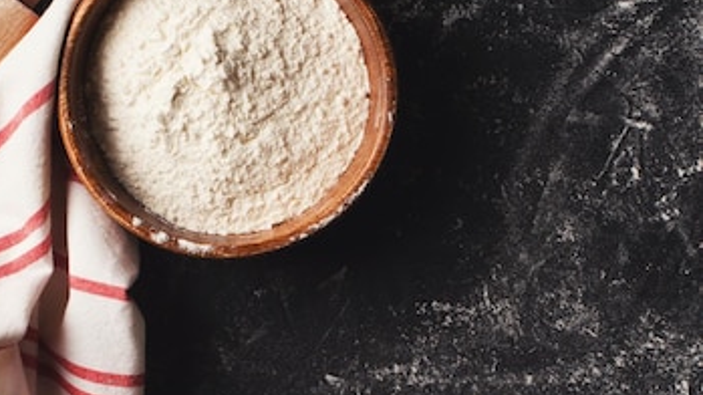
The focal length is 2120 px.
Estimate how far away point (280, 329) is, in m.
1.088
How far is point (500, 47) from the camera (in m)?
1.081
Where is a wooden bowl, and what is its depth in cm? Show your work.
Pixel: (85, 129)
Edge pixels: (65, 138), (387, 41)
Apparent span = sqrt((387 - 65)**2 + (138 - 41)**2) = 336 px
Real span ~ 15.8 cm
Distance = focal length * real span / apparent span = 2120 * 15.8 / 336 = 99.7 cm
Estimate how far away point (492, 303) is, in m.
1.089
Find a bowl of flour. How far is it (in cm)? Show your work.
Pixel: (224, 91)
Edge pixels: (59, 103), (393, 79)
Apparent span = sqrt((393 - 59)**2 + (103 - 79)**2) = 335 px
Real span ~ 15.8 cm
Distance = focal length * real span / apparent span = 2120 * 15.8 / 335 = 100.0 cm
